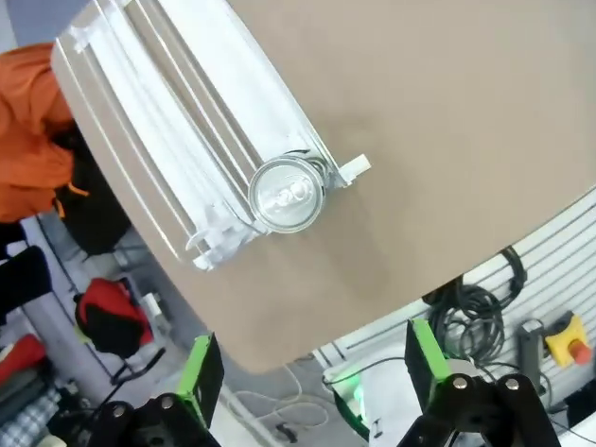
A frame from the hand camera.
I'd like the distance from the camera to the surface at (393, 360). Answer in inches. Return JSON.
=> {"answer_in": 21.4}
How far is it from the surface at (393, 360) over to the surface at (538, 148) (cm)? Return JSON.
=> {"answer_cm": 40.7}
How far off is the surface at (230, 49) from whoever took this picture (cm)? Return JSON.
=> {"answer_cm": 35.6}
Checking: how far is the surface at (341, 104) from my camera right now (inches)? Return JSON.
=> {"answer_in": 14.2}
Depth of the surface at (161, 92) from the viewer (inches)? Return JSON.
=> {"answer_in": 14.9}
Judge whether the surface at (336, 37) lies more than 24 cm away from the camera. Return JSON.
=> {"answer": true}
